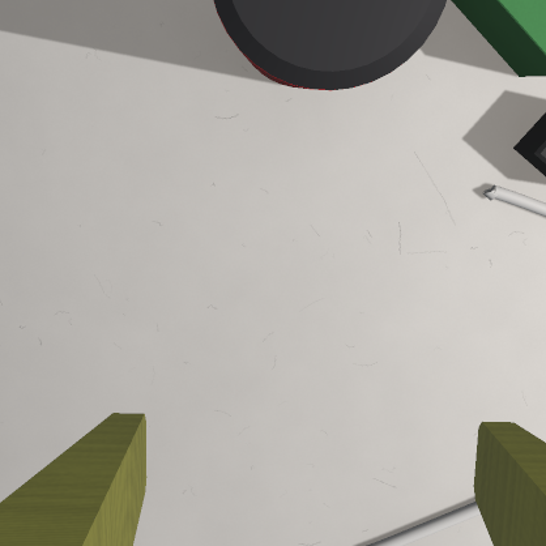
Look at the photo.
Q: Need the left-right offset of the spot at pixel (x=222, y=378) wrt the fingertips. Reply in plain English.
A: 26 millimeters to the left, approximately.
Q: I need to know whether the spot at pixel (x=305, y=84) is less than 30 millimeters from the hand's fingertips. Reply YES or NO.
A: NO.
